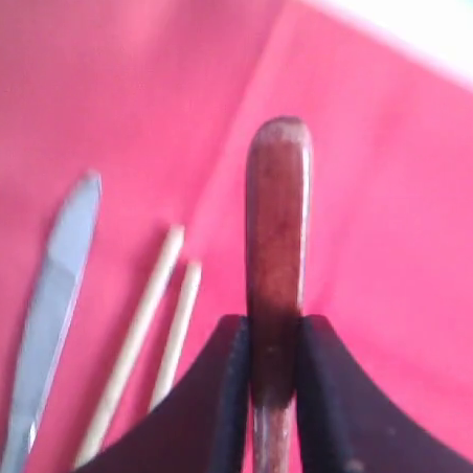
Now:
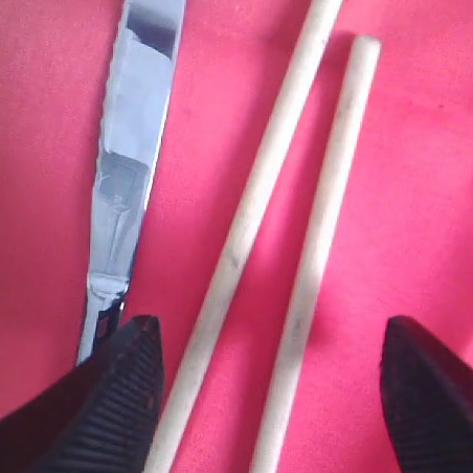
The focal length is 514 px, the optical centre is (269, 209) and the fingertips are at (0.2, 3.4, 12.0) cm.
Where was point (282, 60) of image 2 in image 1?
[142, 277]
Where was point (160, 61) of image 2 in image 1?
[71, 277]
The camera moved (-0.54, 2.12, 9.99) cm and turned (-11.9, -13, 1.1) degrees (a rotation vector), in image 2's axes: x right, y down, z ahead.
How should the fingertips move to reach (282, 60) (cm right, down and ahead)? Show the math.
In image 1: (142, 277)
Lens distortion: small
With the camera's turn undone = (142, 277) rotated by (11.9, 13, -1.1) degrees = (262, 170)
Disparity in y = 170 - 60 = 110 px
Pixels from centre = 170 - 209 = -39 px
Depth = (focal length · move down - pixels from centre · move ahead) / disparity = (514 · 2.12 - (-39) · 9.99) / 110 = (1089.68 - (-389.61)) / 110 = 1479.29 / 110 = 13.4 cm
Right of the camera = (x - centre x) · depth / focal length = (282 - 269) · 13.4 / 514 = 0.3 cm
Down from the camera = (y - centre y) · depth / focal length = (60 - 209) · 13.4 / 514 = -3.9 cm
Offset = (right, down, depth) - fingertips = (0.3, -3.9, 13.4) - (0.2, 3.4, 12.0) = (0.1, -7.3, 1.4) cm
Between the fingers? no
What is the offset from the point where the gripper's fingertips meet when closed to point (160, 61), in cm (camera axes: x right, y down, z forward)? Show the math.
In image 1: (71, 277)
Lens distortion: small
With the camera's turn undone = (71, 277) rotated by (11.9, 13, -1.1) degrees = (197, 171)
Disparity in y = 171 - 61 = 110 px
Pixels from centre = 171 - 209 = -38 px
Depth = (focal length · move down - pixels from centre · move ahead) / disparity = (514 · 2.12 - (-38) · 9.99) / 110 = (1089.68 - (-379.62)) / 110 = 1469.3 / 110 = 13.4 cm
Right of the camera = (x - centre x) · depth / focal length = (160 - 269) · 13.4 / 514 = -2.8 cm
Down from the camera = (y - centre y) · depth / focal length = (61 - 209) · 13.4 / 514 = -3.9 cm
Offset = (right, down, depth) - fingertips = (-2.8, -3.9, 13.4) - (0.2, 3.4, 12.0) = (-3.0, -7.3, 1.4) cm
Between the fingers? no
